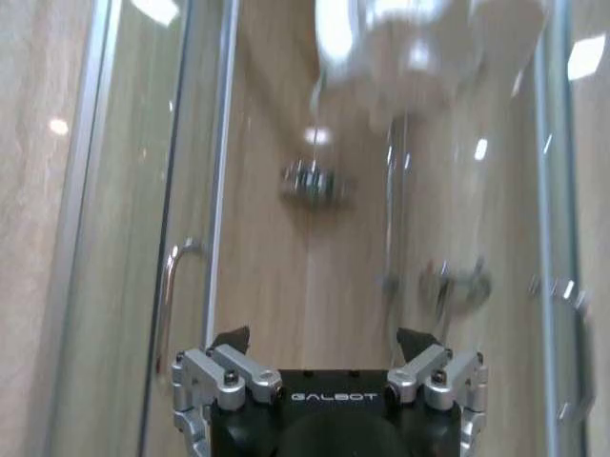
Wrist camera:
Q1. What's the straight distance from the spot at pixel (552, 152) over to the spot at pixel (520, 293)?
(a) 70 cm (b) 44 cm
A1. (b) 44 cm

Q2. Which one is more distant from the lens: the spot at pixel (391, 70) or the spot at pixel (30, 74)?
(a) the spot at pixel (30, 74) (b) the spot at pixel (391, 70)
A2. (a) the spot at pixel (30, 74)

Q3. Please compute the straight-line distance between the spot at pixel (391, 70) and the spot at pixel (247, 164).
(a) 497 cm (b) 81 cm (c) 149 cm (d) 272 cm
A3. (b) 81 cm

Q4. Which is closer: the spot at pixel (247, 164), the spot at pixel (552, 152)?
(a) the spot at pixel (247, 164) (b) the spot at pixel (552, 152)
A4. (b) the spot at pixel (552, 152)

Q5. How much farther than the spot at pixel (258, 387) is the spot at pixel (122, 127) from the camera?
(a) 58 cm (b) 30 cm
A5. (a) 58 cm

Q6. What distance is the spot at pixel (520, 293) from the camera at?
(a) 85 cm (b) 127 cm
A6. (a) 85 cm

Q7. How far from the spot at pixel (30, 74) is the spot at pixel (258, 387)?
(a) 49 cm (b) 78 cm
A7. (b) 78 cm

